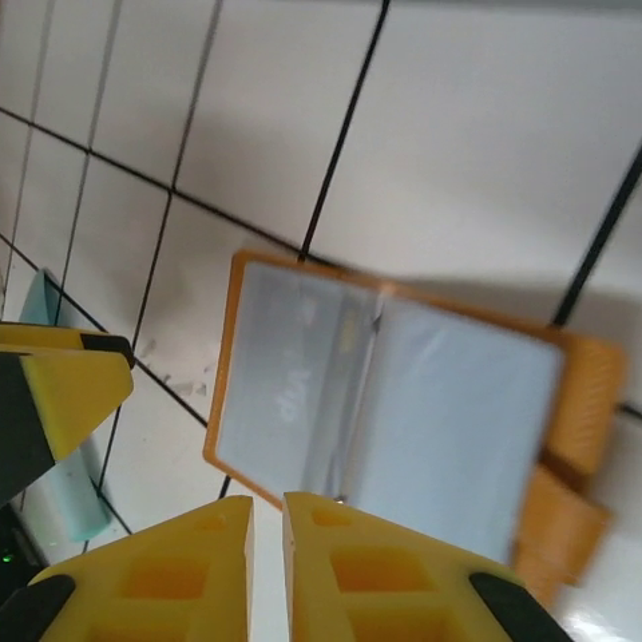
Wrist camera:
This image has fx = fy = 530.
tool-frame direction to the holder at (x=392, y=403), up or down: down
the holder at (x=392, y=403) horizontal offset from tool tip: 4.3 cm to the right
